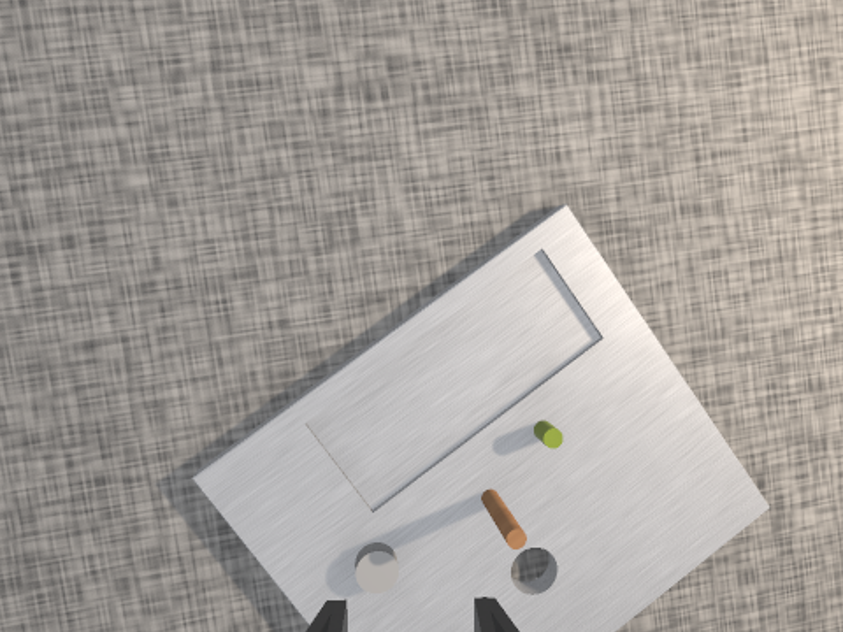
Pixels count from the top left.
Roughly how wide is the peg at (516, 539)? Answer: 0.3 in
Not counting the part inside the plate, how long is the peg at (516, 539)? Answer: 1.5 in
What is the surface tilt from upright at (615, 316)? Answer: 90 deg
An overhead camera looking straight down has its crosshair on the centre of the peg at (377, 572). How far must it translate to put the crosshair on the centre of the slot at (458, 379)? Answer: 3.3 in
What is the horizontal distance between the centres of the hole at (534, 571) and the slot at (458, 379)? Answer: 3.6 in
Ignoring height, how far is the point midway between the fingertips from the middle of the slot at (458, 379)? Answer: 1.6 in
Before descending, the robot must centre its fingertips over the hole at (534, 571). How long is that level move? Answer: 3.9 in
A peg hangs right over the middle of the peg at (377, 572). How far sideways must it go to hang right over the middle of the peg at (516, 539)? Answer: 2.2 in
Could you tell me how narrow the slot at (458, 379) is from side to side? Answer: 1.9 in
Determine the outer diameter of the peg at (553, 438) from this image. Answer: 0.3 in
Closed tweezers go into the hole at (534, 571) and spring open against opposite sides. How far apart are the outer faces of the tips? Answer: 0.8 in
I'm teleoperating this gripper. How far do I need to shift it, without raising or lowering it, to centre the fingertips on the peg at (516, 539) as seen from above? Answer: 2.4 in
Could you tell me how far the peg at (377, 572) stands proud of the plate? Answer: 0.3 in
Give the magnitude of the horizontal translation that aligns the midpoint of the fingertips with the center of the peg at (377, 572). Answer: 2.3 in
